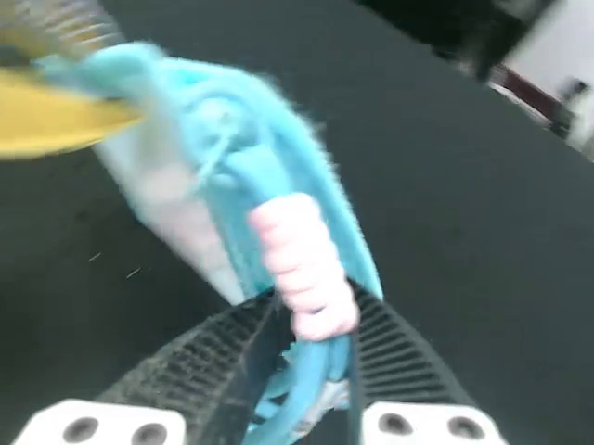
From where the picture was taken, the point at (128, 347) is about 25.5 centimetres away.
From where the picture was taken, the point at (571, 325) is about 33.2 centimetres away.
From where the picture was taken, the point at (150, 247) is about 28.4 centimetres away.
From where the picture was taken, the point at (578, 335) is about 33.0 centimetres away.
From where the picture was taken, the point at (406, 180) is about 35.5 centimetres away.
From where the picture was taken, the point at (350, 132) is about 36.2 centimetres away.
